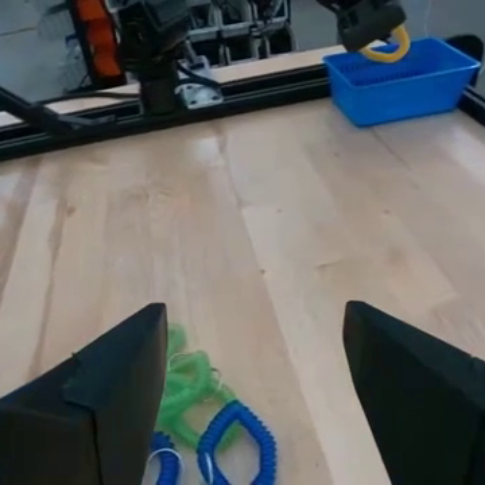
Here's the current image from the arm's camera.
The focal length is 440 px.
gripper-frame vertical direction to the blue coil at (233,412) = down
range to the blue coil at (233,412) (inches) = 10.6
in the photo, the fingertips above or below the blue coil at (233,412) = above
